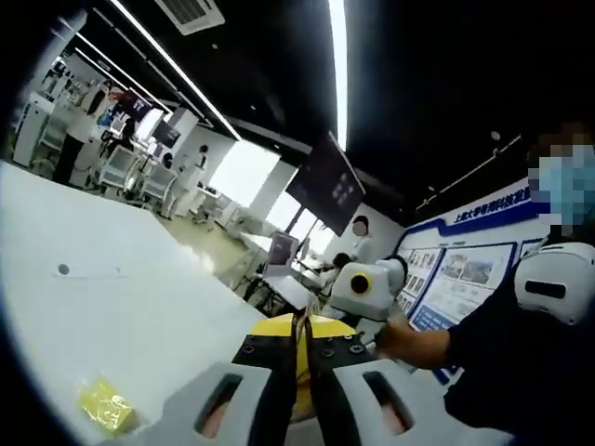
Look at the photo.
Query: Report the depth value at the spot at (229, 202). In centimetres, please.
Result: The depth is 458.0 cm.
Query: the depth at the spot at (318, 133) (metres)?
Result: About 3.452 m from the camera.
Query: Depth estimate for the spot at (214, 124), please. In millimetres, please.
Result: Estimated at 5314 mm.
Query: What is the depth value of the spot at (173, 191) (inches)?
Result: 116.7 in, roughly.
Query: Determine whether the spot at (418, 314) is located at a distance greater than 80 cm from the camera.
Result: Yes
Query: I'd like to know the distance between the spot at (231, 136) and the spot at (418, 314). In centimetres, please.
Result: I'd say 630.7 cm.
